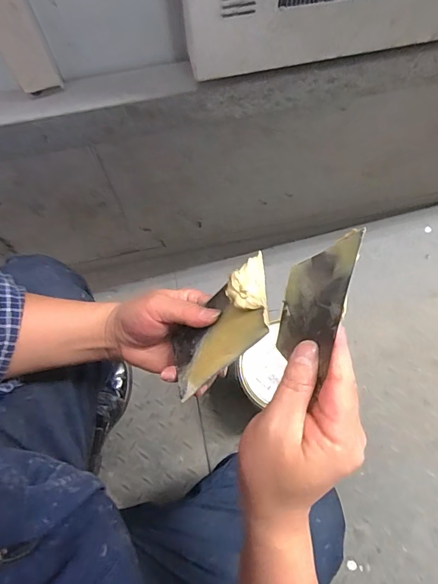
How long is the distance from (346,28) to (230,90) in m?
0.12

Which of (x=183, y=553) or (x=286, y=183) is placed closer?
(x=183, y=553)

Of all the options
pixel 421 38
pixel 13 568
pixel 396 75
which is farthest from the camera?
pixel 396 75

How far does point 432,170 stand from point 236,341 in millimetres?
628

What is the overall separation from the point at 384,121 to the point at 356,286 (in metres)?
0.34

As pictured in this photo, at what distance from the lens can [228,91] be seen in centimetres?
41.6

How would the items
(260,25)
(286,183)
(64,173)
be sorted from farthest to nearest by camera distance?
(286,183) > (64,173) > (260,25)

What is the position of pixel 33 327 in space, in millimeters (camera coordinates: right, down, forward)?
(-174, 34, 370)

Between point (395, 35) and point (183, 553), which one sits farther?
point (183, 553)

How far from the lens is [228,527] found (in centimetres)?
46.9

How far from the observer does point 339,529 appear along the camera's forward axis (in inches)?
19.77

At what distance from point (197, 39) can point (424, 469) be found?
0.74 meters

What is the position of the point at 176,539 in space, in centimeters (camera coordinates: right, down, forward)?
(-5.0, 29.0, 46.2)

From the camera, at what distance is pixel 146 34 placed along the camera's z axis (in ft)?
1.30

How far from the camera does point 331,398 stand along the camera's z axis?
0.759 feet

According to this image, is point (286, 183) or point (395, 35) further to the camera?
point (286, 183)

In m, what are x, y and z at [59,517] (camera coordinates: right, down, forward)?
(-0.122, 0.173, 0.303)

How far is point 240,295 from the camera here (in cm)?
30.1

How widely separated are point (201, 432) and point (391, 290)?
469 millimetres

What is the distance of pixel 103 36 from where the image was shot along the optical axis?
388mm

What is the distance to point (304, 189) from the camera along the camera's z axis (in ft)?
2.38

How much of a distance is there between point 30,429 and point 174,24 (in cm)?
44.7

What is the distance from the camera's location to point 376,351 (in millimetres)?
760
